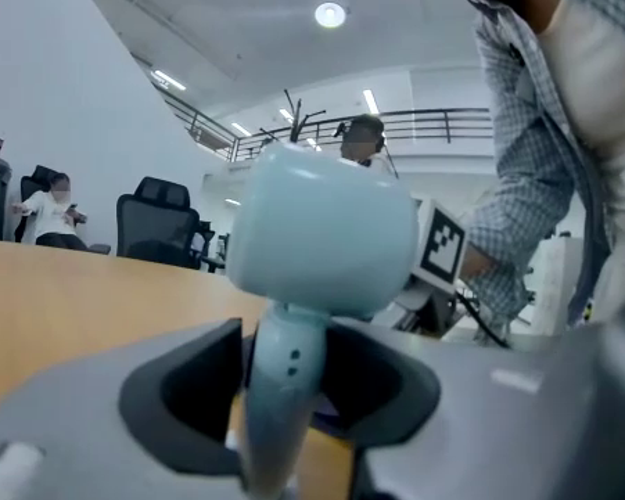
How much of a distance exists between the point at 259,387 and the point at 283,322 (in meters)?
0.031

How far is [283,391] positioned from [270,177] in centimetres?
8.2

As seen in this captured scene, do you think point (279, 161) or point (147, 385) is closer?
point (147, 385)

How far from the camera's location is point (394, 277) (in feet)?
0.255

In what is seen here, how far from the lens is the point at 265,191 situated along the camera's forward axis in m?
0.065

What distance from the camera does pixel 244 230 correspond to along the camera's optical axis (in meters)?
0.067

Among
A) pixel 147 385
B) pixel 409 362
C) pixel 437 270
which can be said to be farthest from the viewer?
pixel 437 270

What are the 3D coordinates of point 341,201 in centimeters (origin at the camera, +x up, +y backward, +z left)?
(1.6, -6.9, -1.0)

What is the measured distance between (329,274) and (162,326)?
0.325 meters

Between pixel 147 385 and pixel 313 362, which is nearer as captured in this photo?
pixel 147 385

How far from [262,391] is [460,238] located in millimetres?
193

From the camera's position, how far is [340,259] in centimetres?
7.4

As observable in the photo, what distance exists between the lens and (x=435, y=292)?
0.548ft

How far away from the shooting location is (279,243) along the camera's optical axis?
6.9 cm

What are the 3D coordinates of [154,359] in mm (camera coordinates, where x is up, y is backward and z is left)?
(-36, -51, 47)

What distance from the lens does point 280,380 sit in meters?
0.077

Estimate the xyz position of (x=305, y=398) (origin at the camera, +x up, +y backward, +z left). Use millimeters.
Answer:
(-62, -80, 1)

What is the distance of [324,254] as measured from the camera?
7.2 cm

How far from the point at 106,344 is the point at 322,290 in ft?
0.924

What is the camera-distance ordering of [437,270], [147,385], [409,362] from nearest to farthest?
[147,385] < [409,362] < [437,270]

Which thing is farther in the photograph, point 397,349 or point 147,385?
point 397,349

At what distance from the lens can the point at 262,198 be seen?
6.5cm

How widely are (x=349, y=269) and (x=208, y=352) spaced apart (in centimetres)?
5.7
